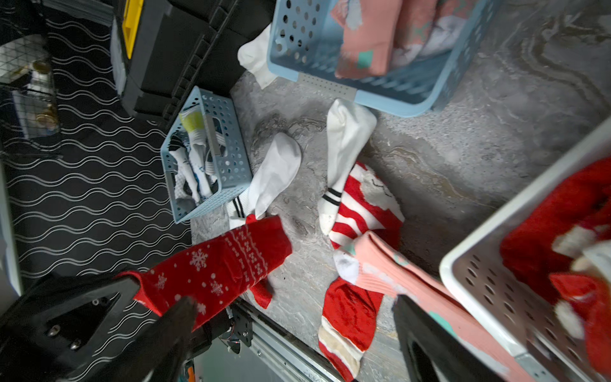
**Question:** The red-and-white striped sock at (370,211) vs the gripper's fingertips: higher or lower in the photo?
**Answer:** higher

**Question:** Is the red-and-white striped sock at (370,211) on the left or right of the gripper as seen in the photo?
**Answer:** right

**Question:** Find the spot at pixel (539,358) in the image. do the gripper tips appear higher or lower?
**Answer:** higher

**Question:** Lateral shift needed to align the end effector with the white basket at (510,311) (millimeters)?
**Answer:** right 163 millimeters

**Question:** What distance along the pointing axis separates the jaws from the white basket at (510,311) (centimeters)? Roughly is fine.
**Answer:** 5 centimeters

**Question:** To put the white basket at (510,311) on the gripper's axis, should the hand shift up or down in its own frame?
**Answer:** down

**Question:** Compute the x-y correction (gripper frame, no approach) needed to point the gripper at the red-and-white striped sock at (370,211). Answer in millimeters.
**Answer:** right 83 millimeters, then down 45 millimeters

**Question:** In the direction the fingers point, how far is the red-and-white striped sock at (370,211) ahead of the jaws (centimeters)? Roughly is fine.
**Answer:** 15 centimeters

